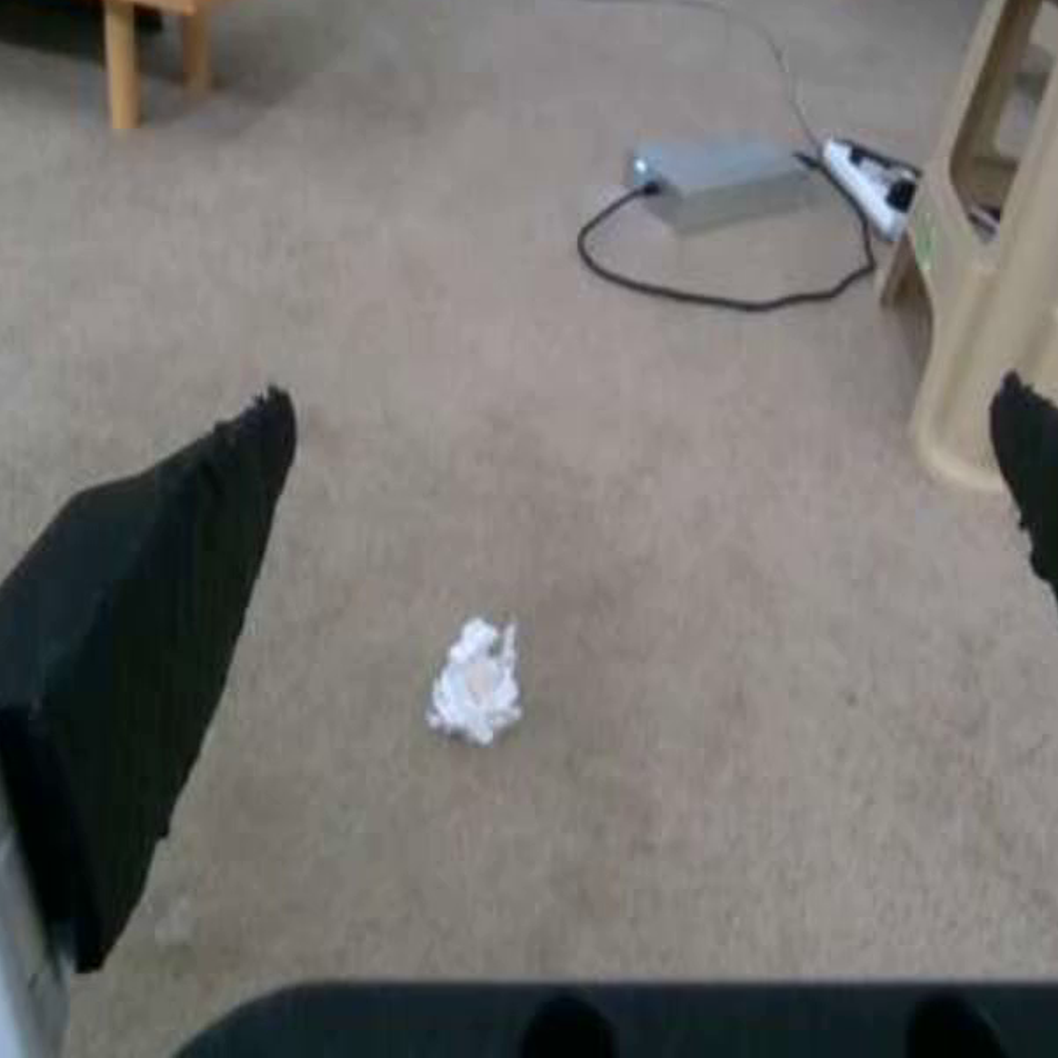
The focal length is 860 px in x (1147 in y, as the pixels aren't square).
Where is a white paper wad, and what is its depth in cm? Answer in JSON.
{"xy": [476, 682], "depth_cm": 56.3}
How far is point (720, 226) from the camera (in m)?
1.18
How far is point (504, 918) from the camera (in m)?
0.50
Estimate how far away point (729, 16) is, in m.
1.99
